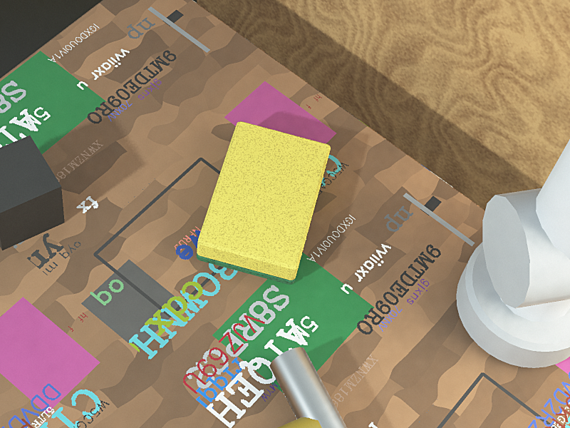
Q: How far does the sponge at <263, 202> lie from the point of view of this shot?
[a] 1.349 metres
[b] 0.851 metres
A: [b]
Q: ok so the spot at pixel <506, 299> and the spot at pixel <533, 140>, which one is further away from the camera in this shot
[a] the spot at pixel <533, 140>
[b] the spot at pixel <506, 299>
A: [a]
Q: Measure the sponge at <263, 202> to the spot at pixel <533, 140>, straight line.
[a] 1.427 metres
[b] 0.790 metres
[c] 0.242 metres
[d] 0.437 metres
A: [c]
